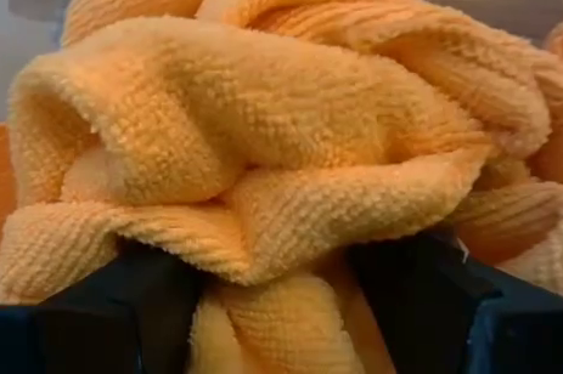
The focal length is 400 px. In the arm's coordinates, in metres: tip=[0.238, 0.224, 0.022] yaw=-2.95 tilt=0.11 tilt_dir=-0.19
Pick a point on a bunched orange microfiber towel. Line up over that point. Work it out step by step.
Bunched orange microfiber towel: pixel (265, 119)
Where the gripper would land: (287, 223)
Error right in the image ≈ -0.004 m
Error up in the image ≈ 0.035 m
Image right, in the arm's axes = (cos(yaw), sin(yaw)) = (cos(-2.95), sin(-2.95)) = (-0.982, -0.190)
Image up, in the arm's axes = (-sin(yaw), cos(yaw)) = (0.190, -0.982)
Move = error right * image right + error up * image up = -0.004 * (-0.982, -0.190) + 0.035 * (0.190, -0.982) = (0.011, -0.034) m
Goal = tip + move = (0.238, 0.224) + (0.011, -0.034) = (0.249, 0.190) m
Distance to move = sqrt(0.011^2 + (-0.034)^2) = 0.036 m
Already lined up (within 0.02 m)? 0.036 >= 0.02, so no
